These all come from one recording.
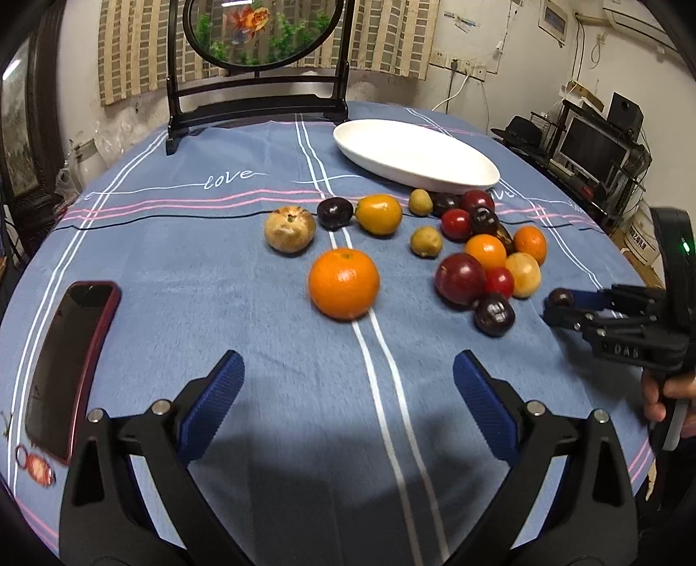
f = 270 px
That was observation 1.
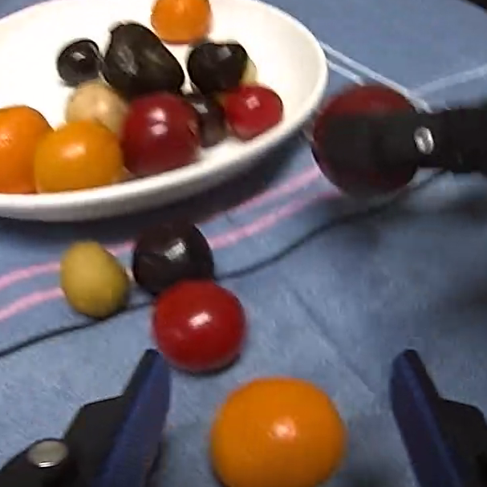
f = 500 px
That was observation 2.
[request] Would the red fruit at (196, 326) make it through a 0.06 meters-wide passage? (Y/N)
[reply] Y
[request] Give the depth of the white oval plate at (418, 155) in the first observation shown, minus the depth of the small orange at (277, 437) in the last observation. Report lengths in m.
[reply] 0.273 meters
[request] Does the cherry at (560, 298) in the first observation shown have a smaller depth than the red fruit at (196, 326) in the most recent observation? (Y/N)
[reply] N
